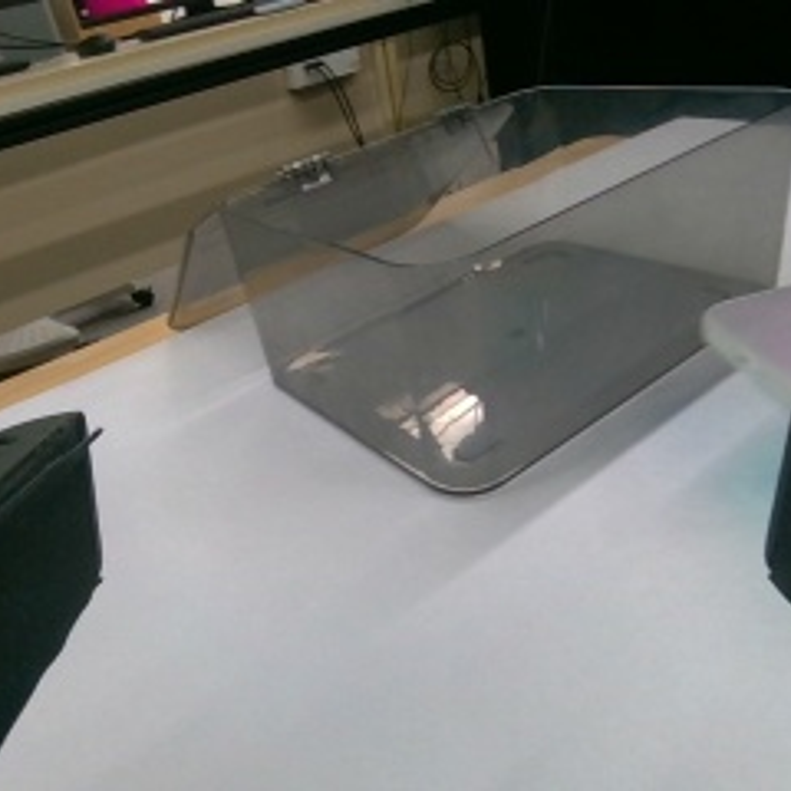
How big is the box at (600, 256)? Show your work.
True size ≈ 25.3 cm
Opposite edges: (272, 366), (785, 195)
Apparent size = √((785 - 272)² + (366 - 195)²) = 541 px
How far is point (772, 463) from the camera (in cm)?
26.3
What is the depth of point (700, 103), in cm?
35.3
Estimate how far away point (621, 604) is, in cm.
22.3
